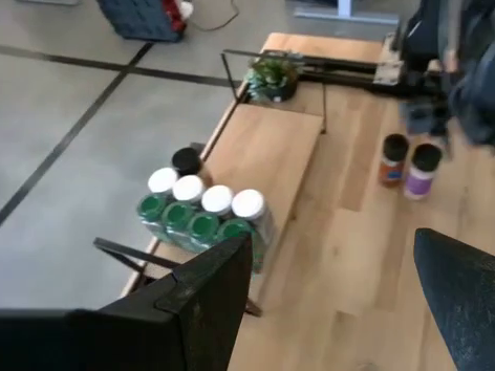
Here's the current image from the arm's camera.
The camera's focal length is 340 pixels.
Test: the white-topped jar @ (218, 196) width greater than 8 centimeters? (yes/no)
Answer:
No.
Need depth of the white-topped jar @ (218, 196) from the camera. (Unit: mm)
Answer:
490 millimeters.
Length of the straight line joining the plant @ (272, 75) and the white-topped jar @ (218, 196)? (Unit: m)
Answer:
0.361 meters.
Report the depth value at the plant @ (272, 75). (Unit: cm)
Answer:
74.0 centimeters.
